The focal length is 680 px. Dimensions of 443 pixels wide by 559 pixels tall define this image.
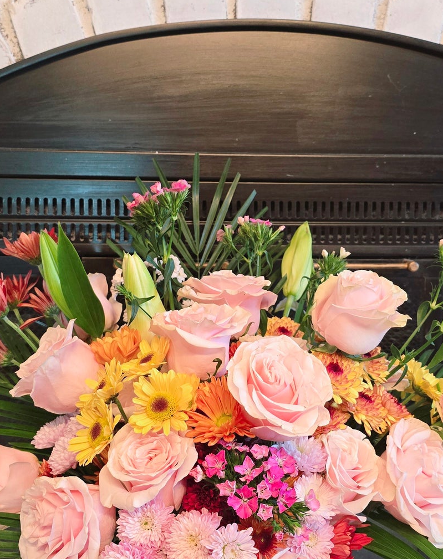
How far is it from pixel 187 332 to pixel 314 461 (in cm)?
15

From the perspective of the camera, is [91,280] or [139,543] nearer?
[139,543]

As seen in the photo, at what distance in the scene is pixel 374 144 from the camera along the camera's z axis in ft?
3.33

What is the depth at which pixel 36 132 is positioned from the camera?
39.2 inches

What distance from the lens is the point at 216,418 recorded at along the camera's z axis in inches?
22.3

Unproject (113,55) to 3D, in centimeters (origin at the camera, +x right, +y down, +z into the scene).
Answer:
(-15, -32, 101)

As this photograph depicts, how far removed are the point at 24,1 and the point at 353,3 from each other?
0.48m

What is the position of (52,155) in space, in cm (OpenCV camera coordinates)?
(-24, -17, 98)

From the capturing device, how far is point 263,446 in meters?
0.55

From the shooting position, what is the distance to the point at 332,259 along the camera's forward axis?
2.27 ft

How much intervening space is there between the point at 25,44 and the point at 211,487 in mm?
726

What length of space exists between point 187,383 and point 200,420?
34mm

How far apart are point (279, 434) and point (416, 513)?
0.15 meters

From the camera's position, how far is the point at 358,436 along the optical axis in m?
0.59

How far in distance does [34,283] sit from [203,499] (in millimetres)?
421

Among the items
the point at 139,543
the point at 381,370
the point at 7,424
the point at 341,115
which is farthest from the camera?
the point at 341,115

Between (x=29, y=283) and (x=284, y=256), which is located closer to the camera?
(x=284, y=256)

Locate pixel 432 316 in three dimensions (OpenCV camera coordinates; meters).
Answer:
(0.31, 0.05, 1.00)

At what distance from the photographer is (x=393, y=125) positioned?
1.02 meters

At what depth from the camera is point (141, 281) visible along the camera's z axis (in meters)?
0.62

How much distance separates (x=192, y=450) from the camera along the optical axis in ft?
1.80

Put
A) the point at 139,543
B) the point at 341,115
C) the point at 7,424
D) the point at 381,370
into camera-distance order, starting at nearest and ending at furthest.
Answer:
the point at 139,543
the point at 381,370
the point at 7,424
the point at 341,115

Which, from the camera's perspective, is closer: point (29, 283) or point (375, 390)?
point (375, 390)
